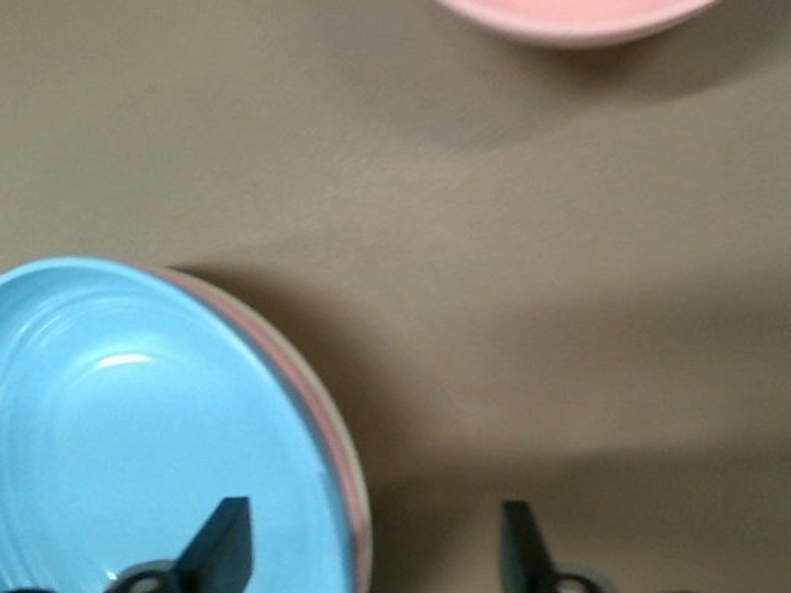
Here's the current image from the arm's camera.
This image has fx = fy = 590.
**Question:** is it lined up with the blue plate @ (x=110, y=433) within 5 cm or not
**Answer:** No

